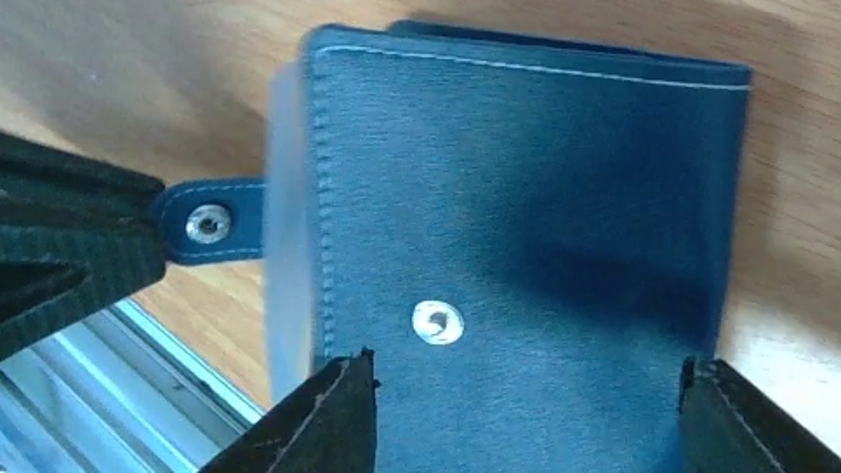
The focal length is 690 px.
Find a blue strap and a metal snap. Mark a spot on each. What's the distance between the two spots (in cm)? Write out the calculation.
Blue strap: pixel (238, 195), depth ~ 16.3 cm
Metal snap: pixel (207, 225), depth ~ 16.2 cm
Gap across the image ~ 1.0 cm
Depth gap = 16.3 - 16.2 = 0.1 cm
Total distance = sqrt(gap across the image**2 + depth gap**2) = sqrt(1.0**2 + 0.1**2) = 1.0 cm
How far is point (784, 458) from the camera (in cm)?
6.5
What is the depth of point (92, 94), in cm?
21.5
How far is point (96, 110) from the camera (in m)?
0.216
